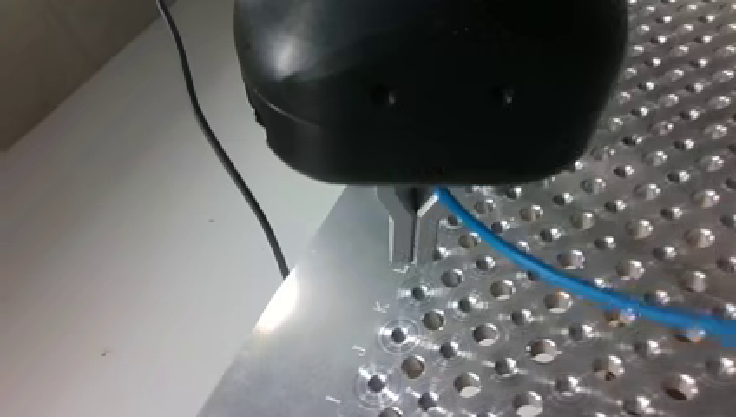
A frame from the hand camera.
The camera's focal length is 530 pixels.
Pixel (530, 388) appears at a camera distance of 0.17m.
The 3D distance between pixel (23, 86) and pixel (306, 270) comes to 2.22m.
The distance between the lens and pixel (306, 270) is 0.23m.
Checking pixel (467, 249) against pixel (146, 103), the farther from the camera turns out to be pixel (146, 103).
Measured from the camera, pixel (143, 40) is 2.31m away.
